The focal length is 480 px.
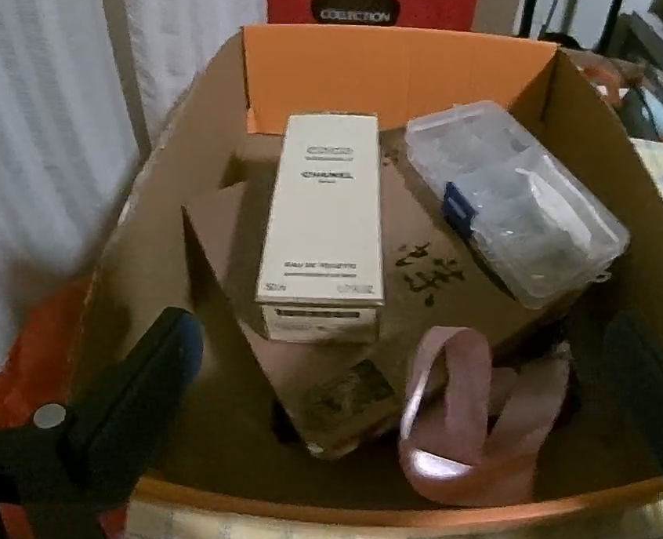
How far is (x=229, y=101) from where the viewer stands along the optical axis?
12.20 inches

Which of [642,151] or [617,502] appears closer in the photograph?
[617,502]

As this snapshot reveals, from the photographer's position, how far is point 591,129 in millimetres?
263

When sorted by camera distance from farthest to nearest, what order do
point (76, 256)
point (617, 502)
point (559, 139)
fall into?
1. point (76, 256)
2. point (559, 139)
3. point (617, 502)

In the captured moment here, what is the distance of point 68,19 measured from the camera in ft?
0.88

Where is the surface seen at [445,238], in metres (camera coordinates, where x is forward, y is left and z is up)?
(0.234, -0.056, 0.015)

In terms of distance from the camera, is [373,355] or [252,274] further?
[252,274]

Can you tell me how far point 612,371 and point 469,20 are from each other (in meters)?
0.59

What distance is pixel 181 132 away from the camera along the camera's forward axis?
245 millimetres

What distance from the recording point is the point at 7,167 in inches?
12.75

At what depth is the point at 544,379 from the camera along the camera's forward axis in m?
0.21

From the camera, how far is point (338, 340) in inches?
7.79

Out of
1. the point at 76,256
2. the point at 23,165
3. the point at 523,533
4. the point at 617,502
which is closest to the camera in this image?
the point at 617,502

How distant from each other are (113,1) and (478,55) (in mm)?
275

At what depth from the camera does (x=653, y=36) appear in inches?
31.02

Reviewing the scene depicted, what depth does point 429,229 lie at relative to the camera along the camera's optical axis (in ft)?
0.78

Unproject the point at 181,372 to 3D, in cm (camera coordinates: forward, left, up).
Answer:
(10.1, 3.3, -2.3)

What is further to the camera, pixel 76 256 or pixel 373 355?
pixel 76 256

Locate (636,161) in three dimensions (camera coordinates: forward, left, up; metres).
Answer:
(0.217, -0.162, 0.053)

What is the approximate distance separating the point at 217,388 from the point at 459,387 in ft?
0.41

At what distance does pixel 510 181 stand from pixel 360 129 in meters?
0.08

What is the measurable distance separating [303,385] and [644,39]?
109.6 cm

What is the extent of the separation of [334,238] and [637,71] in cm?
79.2
